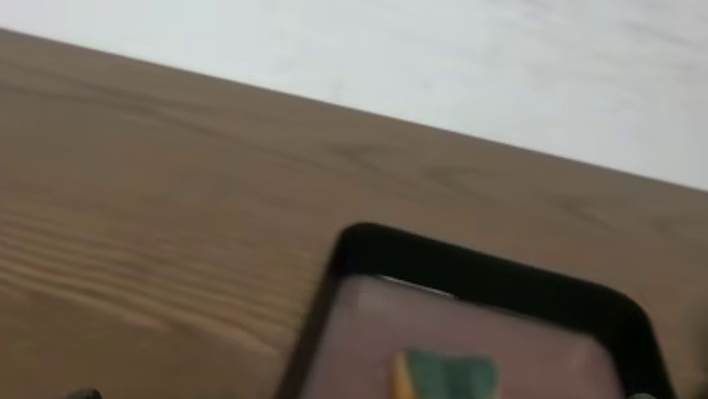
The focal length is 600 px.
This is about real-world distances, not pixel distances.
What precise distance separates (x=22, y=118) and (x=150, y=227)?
178 mm

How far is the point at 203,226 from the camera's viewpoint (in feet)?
1.32

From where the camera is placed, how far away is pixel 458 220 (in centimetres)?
46.9

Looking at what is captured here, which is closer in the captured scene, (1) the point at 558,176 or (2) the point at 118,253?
(2) the point at 118,253

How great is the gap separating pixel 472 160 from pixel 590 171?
0.13 metres

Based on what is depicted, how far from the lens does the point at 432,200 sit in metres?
0.49

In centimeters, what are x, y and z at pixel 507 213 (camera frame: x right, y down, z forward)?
(12.8, 1.2, 49.5)

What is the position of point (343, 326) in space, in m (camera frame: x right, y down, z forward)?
(-0.006, 0.073, 0.338)

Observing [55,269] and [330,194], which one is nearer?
[55,269]

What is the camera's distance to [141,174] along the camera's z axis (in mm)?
440

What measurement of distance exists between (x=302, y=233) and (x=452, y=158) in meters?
0.20

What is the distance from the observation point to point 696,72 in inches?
21.91

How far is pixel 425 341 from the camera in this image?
0.34 meters

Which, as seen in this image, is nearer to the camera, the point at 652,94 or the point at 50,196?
the point at 50,196

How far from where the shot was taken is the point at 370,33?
57.6 centimetres

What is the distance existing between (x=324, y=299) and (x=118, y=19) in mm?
406

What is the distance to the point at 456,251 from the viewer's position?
0.36m
